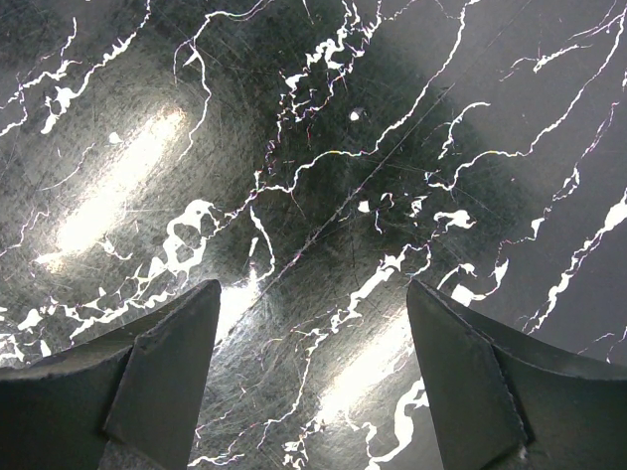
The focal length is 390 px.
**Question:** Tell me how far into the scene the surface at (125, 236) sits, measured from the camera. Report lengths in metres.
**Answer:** Approx. 0.211 m.

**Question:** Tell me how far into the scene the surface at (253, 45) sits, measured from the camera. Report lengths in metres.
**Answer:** Approx. 0.201 m.

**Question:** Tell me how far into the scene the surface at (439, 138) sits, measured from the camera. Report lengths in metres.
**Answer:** Approx. 0.214 m.

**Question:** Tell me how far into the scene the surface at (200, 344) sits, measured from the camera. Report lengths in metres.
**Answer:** Approx. 0.126 m.

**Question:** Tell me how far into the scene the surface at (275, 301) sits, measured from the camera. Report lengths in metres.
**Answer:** Approx. 0.221 m.

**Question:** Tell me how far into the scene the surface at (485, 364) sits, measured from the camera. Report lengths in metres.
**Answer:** Approx. 0.082 m.

